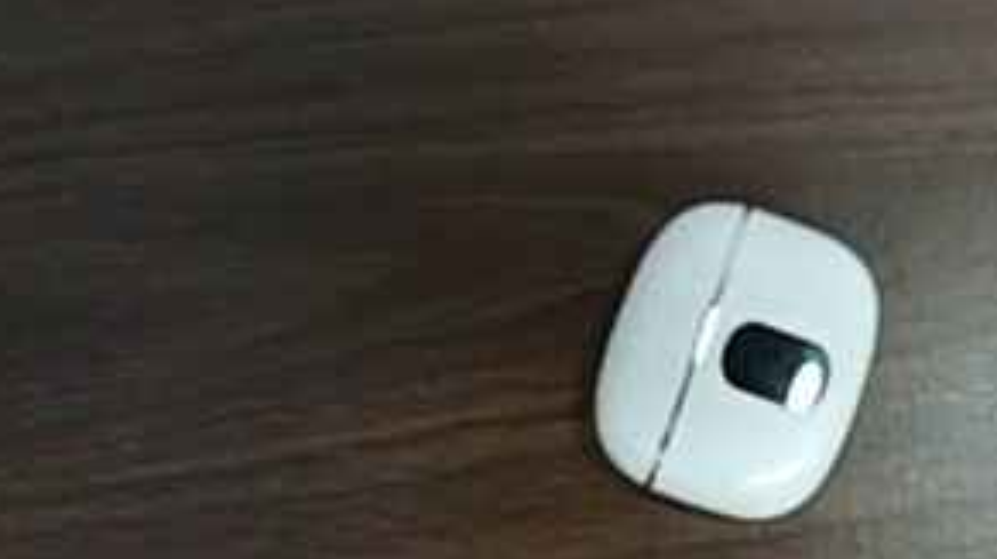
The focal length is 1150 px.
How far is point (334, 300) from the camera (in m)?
0.220
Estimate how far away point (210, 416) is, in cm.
21.5
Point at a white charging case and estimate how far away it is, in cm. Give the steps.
Pixel: (741, 348)
Endpoints: (684, 503), (790, 220)
Span in the image = sqrt((790 - 684)**2 + (503 - 220)**2) = 302 px
True span ~ 5.3 cm
Distance from the camera = focal length * true span / span in the image = 1150 * 5.3 / 302 = 20.2 cm
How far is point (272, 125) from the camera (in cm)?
22.8
